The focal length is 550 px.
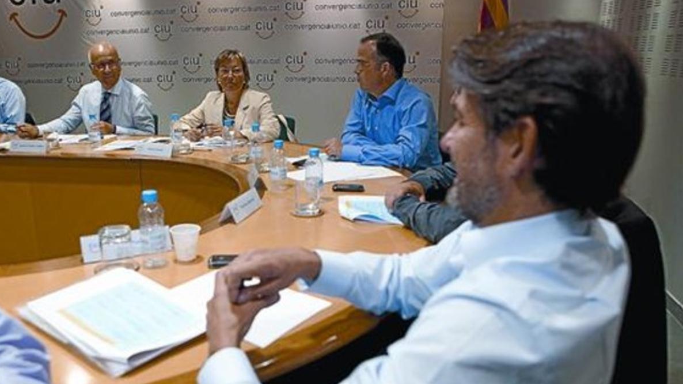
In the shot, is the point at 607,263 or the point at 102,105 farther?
the point at 102,105

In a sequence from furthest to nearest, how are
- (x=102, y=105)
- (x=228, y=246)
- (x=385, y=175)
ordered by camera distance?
(x=102, y=105) → (x=385, y=175) → (x=228, y=246)

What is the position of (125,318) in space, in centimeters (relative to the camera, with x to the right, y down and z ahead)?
(-44, 26, 112)

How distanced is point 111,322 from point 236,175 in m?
1.55

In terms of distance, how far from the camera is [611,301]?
2.38 feet

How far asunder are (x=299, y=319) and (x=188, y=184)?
201 cm

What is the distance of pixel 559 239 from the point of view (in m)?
0.73

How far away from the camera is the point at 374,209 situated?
1.90m

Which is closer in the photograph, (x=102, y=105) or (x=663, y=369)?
(x=663, y=369)

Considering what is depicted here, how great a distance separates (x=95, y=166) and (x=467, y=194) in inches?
109

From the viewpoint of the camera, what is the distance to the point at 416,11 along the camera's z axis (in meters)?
4.69

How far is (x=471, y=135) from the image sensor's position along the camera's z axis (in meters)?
0.79

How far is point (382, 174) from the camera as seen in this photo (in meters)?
2.50

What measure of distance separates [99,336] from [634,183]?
3.41 metres

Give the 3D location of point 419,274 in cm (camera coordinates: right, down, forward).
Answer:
(16, 17, 115)

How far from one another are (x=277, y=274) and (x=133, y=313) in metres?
0.33

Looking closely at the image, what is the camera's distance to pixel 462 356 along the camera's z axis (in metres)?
0.68

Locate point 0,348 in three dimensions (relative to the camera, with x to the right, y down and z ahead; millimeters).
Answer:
(-494, 227, 797)

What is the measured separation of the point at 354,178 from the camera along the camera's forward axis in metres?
2.43

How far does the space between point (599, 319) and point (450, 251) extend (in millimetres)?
436

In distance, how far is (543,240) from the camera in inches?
29.0

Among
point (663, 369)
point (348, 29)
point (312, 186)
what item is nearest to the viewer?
point (663, 369)

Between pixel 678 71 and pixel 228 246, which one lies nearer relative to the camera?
pixel 228 246
